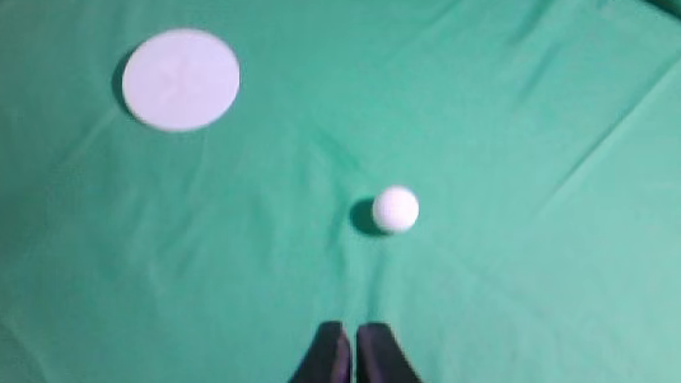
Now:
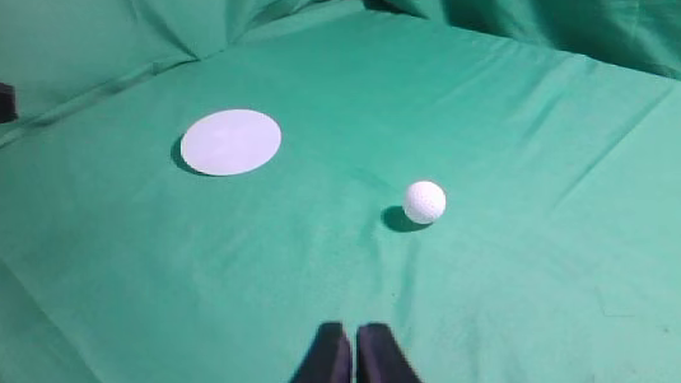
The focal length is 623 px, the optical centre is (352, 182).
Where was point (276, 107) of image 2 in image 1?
[233, 22]
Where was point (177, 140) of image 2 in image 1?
[118, 69]
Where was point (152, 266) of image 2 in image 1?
[105, 259]
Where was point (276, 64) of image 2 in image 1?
out of view
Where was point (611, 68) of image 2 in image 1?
[626, 1]
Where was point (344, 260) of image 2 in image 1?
[308, 269]
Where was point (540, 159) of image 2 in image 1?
[525, 142]
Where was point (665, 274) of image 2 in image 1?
[628, 319]
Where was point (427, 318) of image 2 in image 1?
hidden
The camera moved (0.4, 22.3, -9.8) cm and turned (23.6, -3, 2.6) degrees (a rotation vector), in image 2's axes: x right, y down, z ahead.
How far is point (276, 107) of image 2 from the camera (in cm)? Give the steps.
Match in image 1: (233, 22)
Lens distortion: small
Corrected for the turn = (233, 22) rotated by (-23.6, 3, -2.6) degrees = (268, 288)
Shift in y = 288 - 107 = 181 px
Pixels from centre = 288 - 182 = 106 px
Depth = (focal length × move down - pixels from centre × move ahead) / shift = (623 × 22.3 - 106 × (-9.8)) / 181 = (13892.9 - (-1038.8)) / 181 = 14931.7 / 181 = 82.5 cm
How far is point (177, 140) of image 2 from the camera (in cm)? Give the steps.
Match in image 1: (118, 69)
Lens distortion: small
Corrected for the turn = (118, 69) rotated by (-23.6, 3, -2.6) degrees = (153, 339)
Shift in y = 339 - 140 = 199 px
Pixels from centre = 339 - 182 = 157 px
Depth = (focal length × move down - pixels from centre × move ahead) / shift = (623 × 22.3 - 157 × (-9.8)) / 199 = (13892.9 - (-1538.6)) / 199 = 15431.5 / 199 = 77.5 cm
